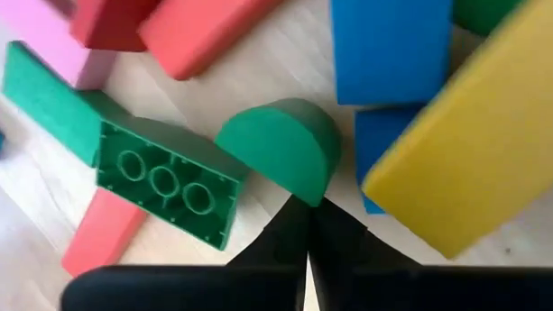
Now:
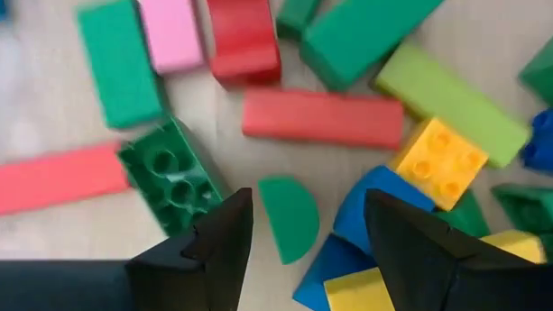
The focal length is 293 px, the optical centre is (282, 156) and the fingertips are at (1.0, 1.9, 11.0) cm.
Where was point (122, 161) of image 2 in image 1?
[104, 188]
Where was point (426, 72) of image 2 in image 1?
out of view
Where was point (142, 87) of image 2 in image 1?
[78, 120]
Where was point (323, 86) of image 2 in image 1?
out of view
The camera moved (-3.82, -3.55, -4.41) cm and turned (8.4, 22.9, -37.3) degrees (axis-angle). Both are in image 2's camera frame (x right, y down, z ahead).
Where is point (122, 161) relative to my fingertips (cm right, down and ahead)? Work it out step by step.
In image 1: (104, 188)
Lens distortion: small
Corrected for the turn = (104, 188) rotated by (-8.4, -22.9, 37.3) degrees = (-100, 38)
Shift in x = -100 - 122 = -222 px
Pixels from centre = -100 - 282 = -382 px
Depth = (focal length · move right - pixels from centre · move ahead) / shift = (293 · (-3.82) - (-382) · (-4.41)) / (-222) = (-1119.26 - 1684.62) / (-222) = -2803.88 / (-222) = 12.6 cm
Right of the camera = (x - centre x) · depth / focal length = (122 - 282) · 12.6 / 293 = -6.9 cm
Down from the camera = (y - centre y) · depth / focal length = (161 - 156) · 12.6 / 293 = 0.2 cm
Offset = (right, down, depth) - fingertips = (-6.9, 0.2, 12.6) - (1.0, 1.9, 11.0) = (-7.9, -1.7, 1.6) cm
Between the fingers? no
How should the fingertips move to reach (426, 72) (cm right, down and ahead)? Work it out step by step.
In image 1: out of view, so can't triangulate
Depth by eye ≈ 13.6 cm
Right of the camera = (x - centre x) · depth / focal length = (426 - 282) · 13.6 / 293 = 6.7 cm
Down from the camera = (y - centre y) · depth / focal length = (72 - 156) · 13.6 / 293 = -3.9 cm
Offset = (right, down, depth) - fingertips = (6.7, -3.9, 13.6) - (1.0, 1.9, 11.0) = (5.7, -5.8, 2.6) cm
Between the fingers? no
